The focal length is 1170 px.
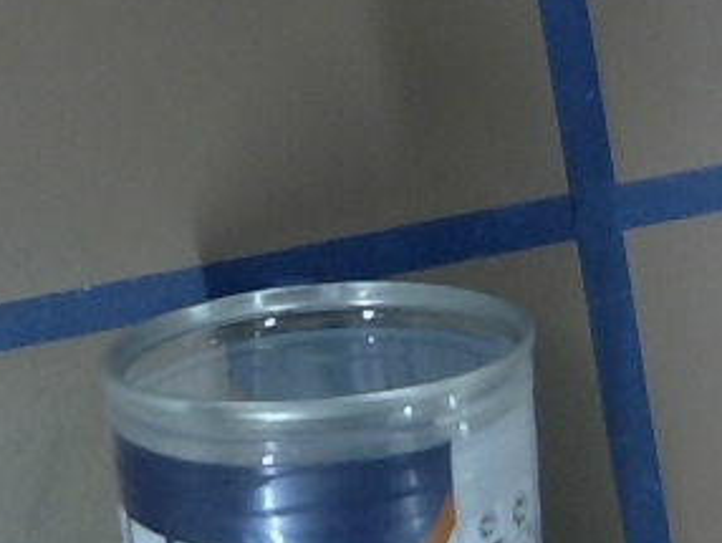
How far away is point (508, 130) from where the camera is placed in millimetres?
234

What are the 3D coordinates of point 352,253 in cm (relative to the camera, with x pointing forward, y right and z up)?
(23.6, -0.2, 0.4)

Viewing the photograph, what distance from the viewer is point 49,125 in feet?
0.740

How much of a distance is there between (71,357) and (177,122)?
0.052 m

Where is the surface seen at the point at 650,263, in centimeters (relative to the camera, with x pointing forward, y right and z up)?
(24.2, 5.9, 0.2)

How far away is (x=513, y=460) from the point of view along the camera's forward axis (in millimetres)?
186

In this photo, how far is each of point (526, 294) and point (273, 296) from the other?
0.052m

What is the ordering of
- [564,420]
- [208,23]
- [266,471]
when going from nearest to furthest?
1. [266,471]
2. [208,23]
3. [564,420]

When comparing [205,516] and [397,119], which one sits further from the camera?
[397,119]

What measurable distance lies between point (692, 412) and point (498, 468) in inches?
3.28

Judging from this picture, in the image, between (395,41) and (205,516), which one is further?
(395,41)

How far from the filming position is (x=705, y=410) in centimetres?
25.0

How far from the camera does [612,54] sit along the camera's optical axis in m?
0.233

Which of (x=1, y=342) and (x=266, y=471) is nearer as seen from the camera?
(x=266, y=471)

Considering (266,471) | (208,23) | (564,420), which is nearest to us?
(266,471)

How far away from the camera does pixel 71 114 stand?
0.225m

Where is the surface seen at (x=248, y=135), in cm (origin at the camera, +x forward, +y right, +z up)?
(22.9, -2.2, 2.7)

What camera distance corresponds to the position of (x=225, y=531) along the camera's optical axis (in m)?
0.172

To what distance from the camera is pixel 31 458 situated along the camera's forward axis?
0.783ft

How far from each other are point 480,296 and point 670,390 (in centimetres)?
4.6

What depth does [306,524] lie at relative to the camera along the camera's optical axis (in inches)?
6.69

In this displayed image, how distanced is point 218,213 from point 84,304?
0.106ft
